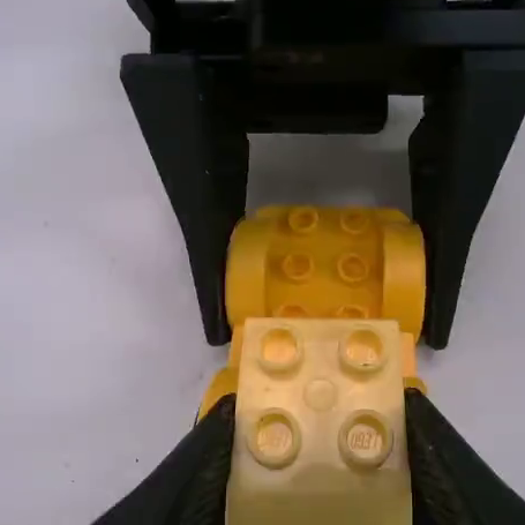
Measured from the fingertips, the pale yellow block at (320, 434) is 1.4 centimeters away.
